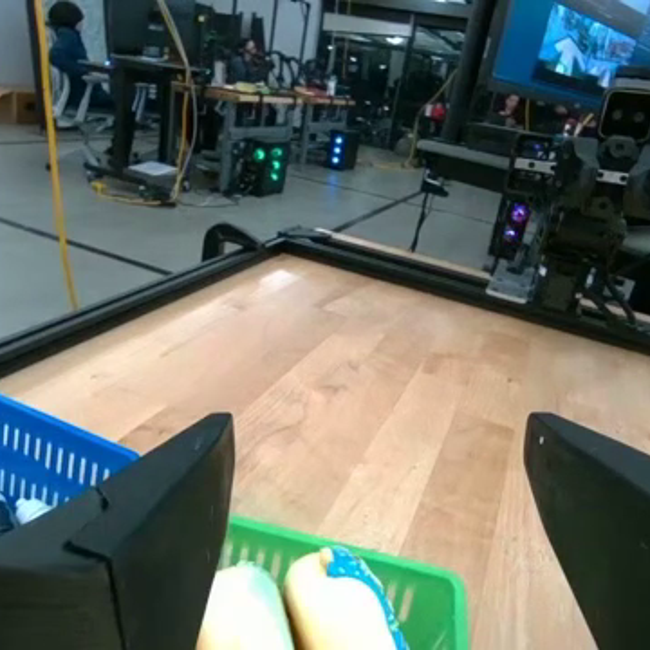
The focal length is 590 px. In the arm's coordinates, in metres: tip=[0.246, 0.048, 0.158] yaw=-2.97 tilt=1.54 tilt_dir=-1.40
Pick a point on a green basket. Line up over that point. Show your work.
Green basket: pixel (425, 587)
Going straight down, the gripper lands: below the image
Error right in the image ≈ 0.052 m
Error up in the image ≈ 0.088 m
Image right, in the arm's axes = (cos(yaw), sin(yaw)) = (cos(-2.97), sin(-2.97)) = (-0.985, -0.171)
Image up, in the arm's axes = (-sin(yaw), cos(yaw)) = (0.171, -0.985)
Move = error right * image right + error up * image up = 0.052 * (-0.985, -0.171) + 0.088 * (0.171, -0.985) = (-0.036, -0.096) m
Goal = tip + move = (0.246, 0.048) + (-0.036, -0.096) = (0.210, -0.048) m
Length of the move = sqrt((-0.036)^2 + (-0.096)^2) = 0.103 m
Lined up already (within 0.02 m)? 0.103 >= 0.02, so no
